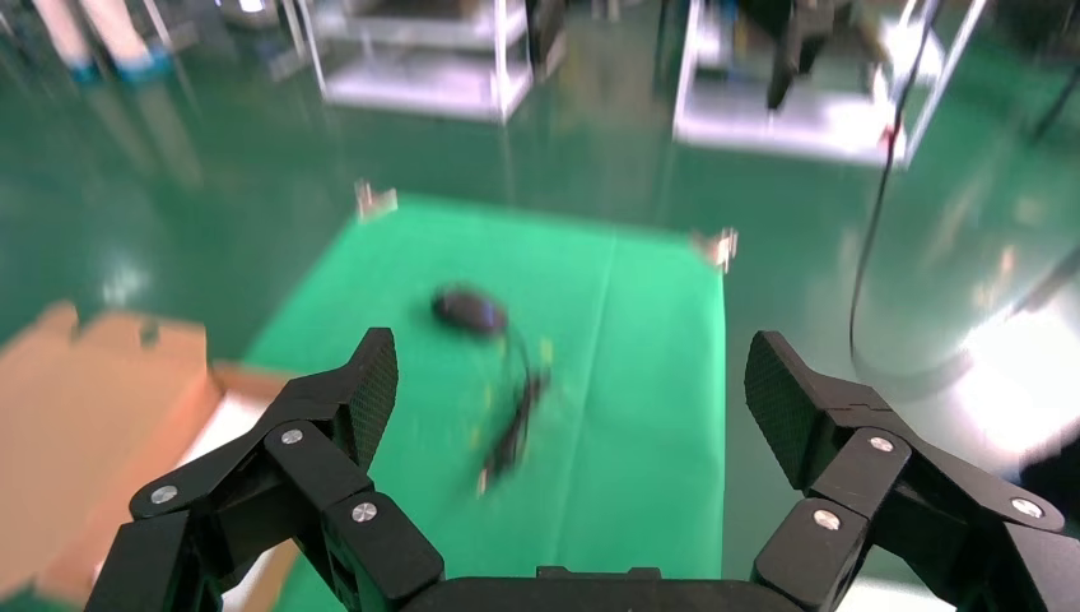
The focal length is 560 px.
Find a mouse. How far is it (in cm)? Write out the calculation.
Pixel: (469, 310)
Edges: (433, 297), (507, 324)
Size in the image = sqrt((507 - 433)^2 + (324 - 297)^2) = 79 px
Physical size: about 10.1 cm
Depth = focal length * physical size / size in the image = 560 * 10.1 / 79 = 71.6 cm
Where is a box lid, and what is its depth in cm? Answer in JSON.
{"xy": [89, 397], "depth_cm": 60.8}
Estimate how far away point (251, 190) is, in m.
2.346
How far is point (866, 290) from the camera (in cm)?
189.0
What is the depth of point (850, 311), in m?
1.847
